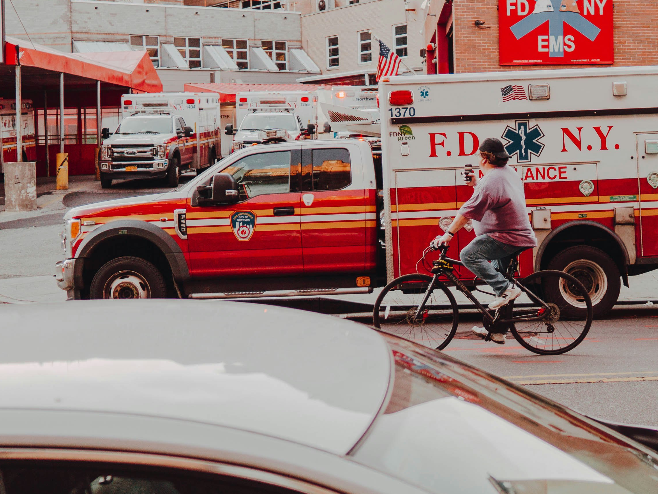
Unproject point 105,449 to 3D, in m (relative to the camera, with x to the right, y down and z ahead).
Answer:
(-0.34, 0.31, 1.69)

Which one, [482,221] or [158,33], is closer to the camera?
[482,221]

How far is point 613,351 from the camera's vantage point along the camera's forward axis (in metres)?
10.2

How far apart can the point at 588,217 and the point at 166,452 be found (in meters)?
11.5

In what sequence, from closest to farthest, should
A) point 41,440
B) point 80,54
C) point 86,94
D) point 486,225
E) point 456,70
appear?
point 41,440, point 486,225, point 456,70, point 80,54, point 86,94

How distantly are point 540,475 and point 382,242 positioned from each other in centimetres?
1104

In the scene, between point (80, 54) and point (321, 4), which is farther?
point (321, 4)

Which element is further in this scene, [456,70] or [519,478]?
[456,70]

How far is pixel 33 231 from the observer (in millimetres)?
23258

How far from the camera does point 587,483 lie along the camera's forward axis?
2.13 m

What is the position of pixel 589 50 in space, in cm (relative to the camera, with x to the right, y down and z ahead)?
(568, -429, 2294)

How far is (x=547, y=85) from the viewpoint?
1276cm

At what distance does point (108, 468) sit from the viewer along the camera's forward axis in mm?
1693

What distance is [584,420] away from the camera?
269cm

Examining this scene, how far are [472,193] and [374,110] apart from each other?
24.8 m

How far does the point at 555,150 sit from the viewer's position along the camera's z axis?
12.7m

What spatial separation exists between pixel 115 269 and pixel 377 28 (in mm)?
47971

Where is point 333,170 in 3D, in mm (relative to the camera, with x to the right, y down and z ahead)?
(59, -941, 13074)

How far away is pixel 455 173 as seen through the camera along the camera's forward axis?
12.9m

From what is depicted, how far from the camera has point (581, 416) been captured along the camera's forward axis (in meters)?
2.71

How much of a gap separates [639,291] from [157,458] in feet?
47.7

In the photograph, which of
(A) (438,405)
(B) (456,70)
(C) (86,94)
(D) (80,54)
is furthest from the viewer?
(C) (86,94)

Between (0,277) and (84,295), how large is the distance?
6497 millimetres
